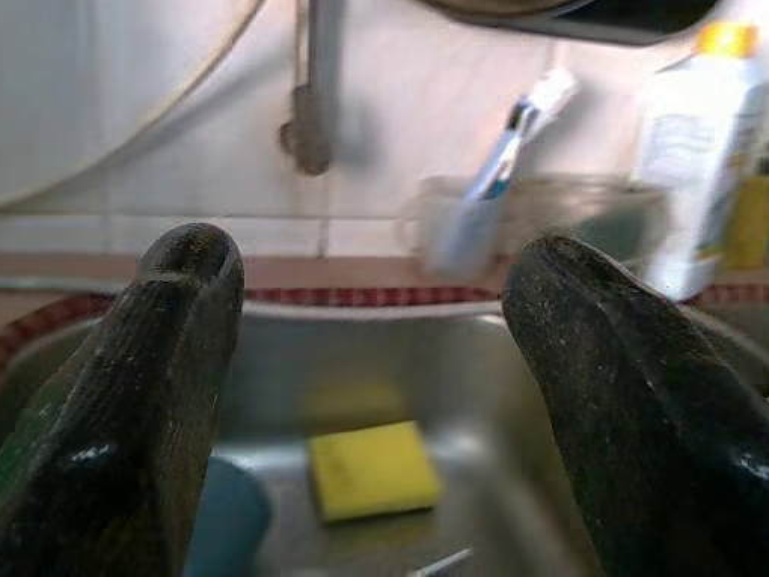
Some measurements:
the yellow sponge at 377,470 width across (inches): 3
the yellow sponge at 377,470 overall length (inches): 4
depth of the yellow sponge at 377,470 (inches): 19
